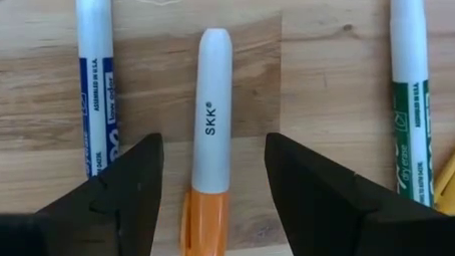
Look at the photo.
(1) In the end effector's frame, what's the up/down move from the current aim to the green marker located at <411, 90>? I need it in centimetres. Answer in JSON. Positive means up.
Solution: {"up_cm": 2.0}
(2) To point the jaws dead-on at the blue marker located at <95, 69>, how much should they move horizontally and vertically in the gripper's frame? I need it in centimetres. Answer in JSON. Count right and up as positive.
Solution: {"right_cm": -3.6, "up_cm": 3.0}
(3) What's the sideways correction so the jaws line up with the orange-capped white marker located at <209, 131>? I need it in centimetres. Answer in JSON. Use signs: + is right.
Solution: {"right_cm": -0.3}
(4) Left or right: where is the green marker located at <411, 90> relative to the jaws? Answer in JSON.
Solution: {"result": "right"}
